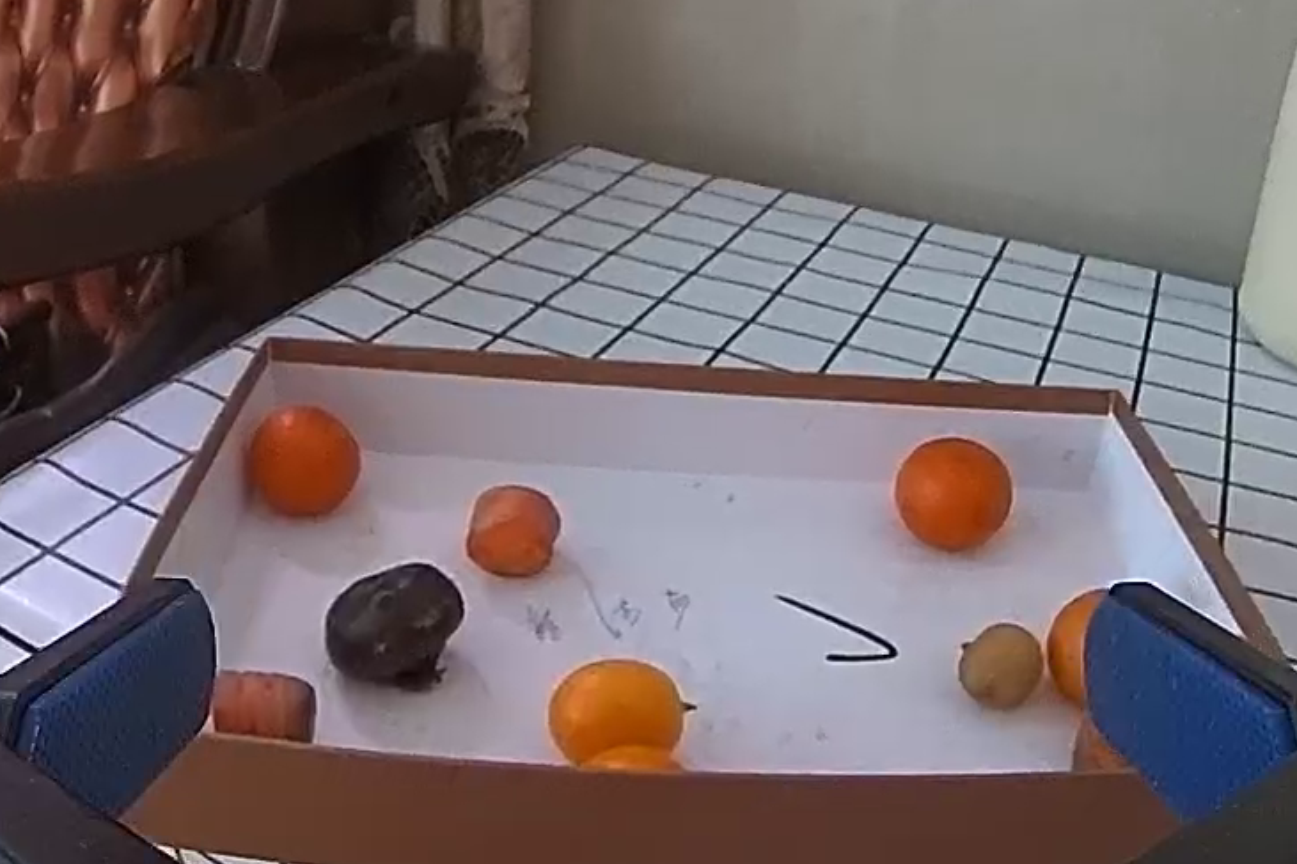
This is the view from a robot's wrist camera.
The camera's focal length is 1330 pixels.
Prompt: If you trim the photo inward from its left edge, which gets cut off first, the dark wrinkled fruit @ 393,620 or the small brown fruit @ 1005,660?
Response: the dark wrinkled fruit

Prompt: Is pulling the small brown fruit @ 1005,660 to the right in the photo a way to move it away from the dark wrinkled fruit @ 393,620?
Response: yes

